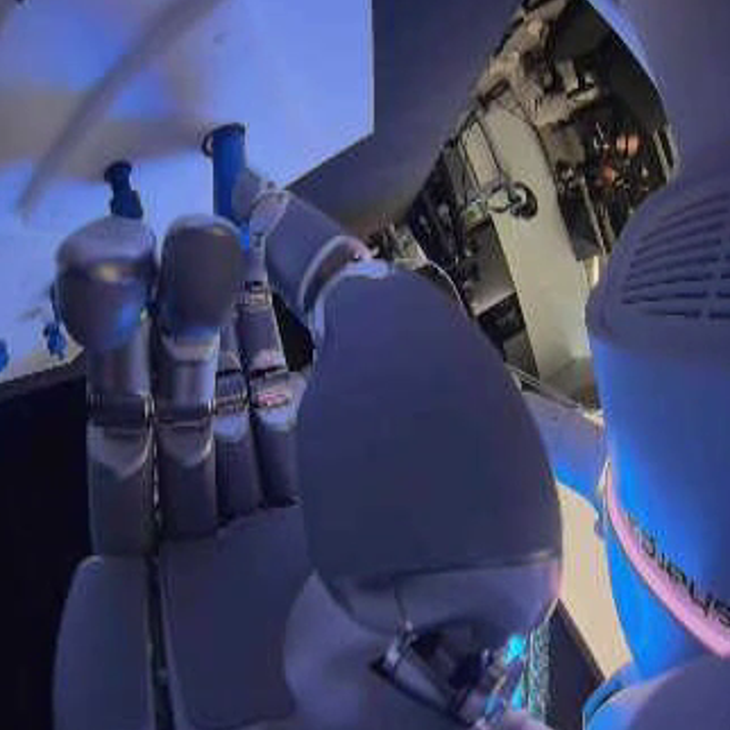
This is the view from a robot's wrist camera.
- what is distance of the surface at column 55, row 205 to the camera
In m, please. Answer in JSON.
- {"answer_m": 0.074}
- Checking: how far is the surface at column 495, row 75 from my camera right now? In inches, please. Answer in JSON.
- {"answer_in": 71.4}
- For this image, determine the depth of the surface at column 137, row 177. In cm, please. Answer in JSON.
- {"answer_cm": 9.7}
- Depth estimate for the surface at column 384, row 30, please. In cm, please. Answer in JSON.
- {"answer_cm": 11.3}
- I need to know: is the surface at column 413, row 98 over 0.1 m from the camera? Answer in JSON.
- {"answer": true}
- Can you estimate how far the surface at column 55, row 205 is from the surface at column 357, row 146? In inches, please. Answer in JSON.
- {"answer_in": 8.3}
